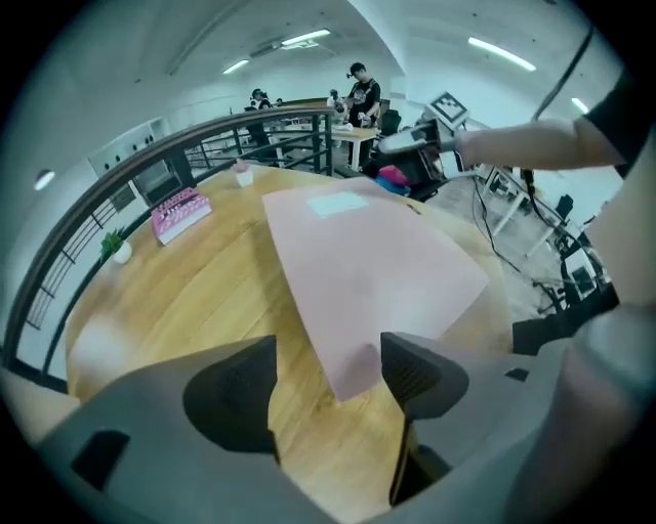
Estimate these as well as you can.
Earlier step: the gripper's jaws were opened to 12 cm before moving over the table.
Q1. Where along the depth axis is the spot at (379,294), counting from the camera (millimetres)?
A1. 143 millimetres

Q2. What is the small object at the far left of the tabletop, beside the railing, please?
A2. A small green potted plant

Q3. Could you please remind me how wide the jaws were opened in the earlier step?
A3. The jaws were opened to 12 cm.

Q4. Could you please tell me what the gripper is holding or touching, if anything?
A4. The gripper's jaws are open and it isn't holding anything.

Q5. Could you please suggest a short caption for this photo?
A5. Gripper over a wooden table

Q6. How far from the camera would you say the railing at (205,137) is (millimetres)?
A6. 470 millimetres

